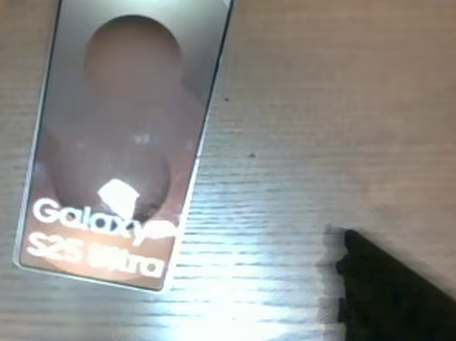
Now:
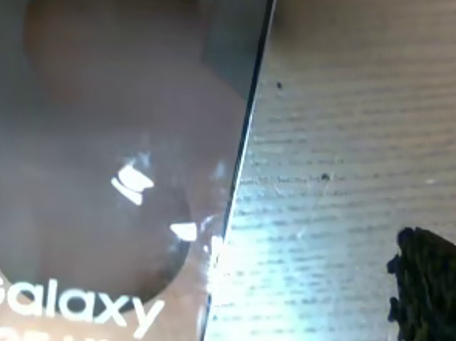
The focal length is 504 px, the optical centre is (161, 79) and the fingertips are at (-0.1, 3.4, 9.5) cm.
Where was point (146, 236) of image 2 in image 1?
[144, 183]
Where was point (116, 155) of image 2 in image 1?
[131, 135]
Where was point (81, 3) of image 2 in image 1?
[118, 47]
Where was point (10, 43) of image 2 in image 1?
[77, 68]
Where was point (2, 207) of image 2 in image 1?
[63, 161]
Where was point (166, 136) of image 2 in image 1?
[159, 126]
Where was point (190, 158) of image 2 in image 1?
[172, 140]
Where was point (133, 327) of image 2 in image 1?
[133, 239]
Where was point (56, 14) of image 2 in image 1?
[103, 53]
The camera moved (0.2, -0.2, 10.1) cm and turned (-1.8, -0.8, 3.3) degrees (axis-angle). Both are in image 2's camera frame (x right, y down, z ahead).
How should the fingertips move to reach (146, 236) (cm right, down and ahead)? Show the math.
Match in image 1: (144, 183)
Lens distortion: small
With the camera's turn undone = (144, 183) rotated by (1.8, 0.8, -3.3) degrees = (157, 167)
Disparity in y = 167 − 236 = -69 px
Pixels from centre = 167 − 79 = 88 px
Depth = (focal length × move down − pixels from centre × move ahead) ÷ disparity = (504 × (-0.2) − 88 × 10.1) ÷ (-69) = (-100.8 − 888.8) ÷ (-69) = -989.6 ÷ (-69) = 14.3 cm
Right of the camera = (x − centre x) × depth ÷ focal length = (146 − 161) × 14.3 ÷ 504 = -0.4 cm
Down from the camera = (y − centre y) × depth ÷ focal length = (236 − 79) × 14.3 ÷ 504 = 4.5 cm
From the fingertips = (right, down, depth) − fingertips = (-0.4, 4.5, 14.3) − (-0.1, 3.4, 9.5) = (-0.3, 1.1, 4.8) cm
Between the fingers? no
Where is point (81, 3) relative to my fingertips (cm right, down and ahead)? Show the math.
Match in image 1: (118, 47)
Lens distortion: small
With the camera's turn undone = (118, 47) rotated by (1.8, 0.8, -3.3) degrees = (123, 33)
Disparity in x = 123 − 81 = 42 px
Pixels from centre = 123 − 161 = -38 px
Depth = (focal length × move right − pixels from centre × move ahead) ÷ disparity = (504 × 0.2 − (-38) × 10.1) ÷ 42 = (100.8 − (-383.8)) ÷ 42 = 484.6 ÷ 42 = 11.5 cm
Right of the camera = (x − centre x) × depth ÷ focal length = (81 − 161) × 11.5 ÷ 504 = -1.8 cm
Down from the camera = (y − centre y) × depth ÷ focal length = (3 − 79) × 11.5 ÷ 504 = -1.7 cm
From the fingertips = (right, down, depth) − fingertips = (-1.8, -1.7, 11.5) − (-0.1, 3.4, 9.5) = (-1.7, -5.1, 2.0) cm
Between the fingers? no
